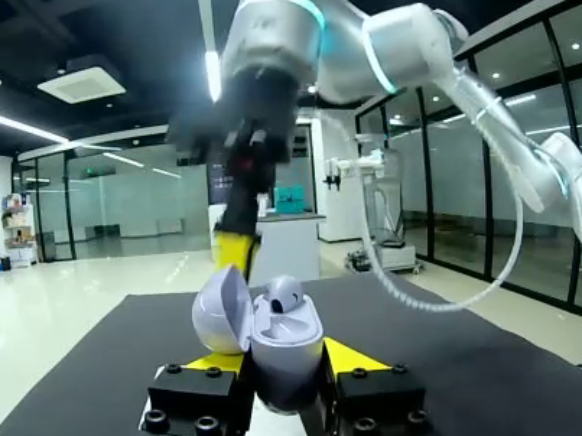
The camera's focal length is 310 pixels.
**What's the straight distance from the earbud case at (x=286, y=360) over to the point at (x=511, y=236) (centimeters)? Number only.**
292

**I need the actual distance from the point at (x=432, y=220) to the point at (x=192, y=129), not the on-screen one. (Unit: centimeters) Number only.**
361

**Please tell me whether the point at (x=511, y=236) or the earbud case at (x=286, y=360) is farther from the camera.**
point at (x=511, y=236)

**Please tell me the depth of the point at (x=192, y=129) as seen from the camera. (Unit: centimeters) Number only.**
24

